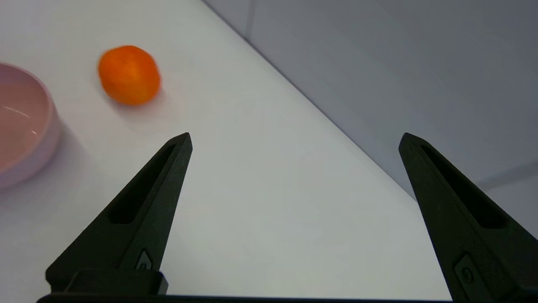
how wide the orange is? Measure in inches.
3.0 inches.
the depth at the orange? Measure in inches.
13.7 inches.
